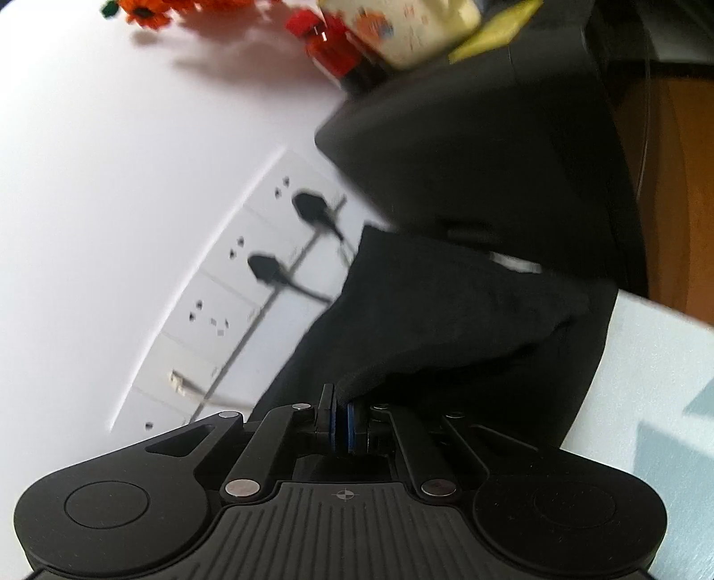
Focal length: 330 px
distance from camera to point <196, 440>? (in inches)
3.0 in

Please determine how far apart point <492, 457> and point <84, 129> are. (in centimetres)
38.5 cm

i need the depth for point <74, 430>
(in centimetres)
28.2 cm

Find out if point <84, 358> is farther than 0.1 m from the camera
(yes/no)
Yes

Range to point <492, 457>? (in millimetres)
63 mm

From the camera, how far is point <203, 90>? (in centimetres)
25.5 cm

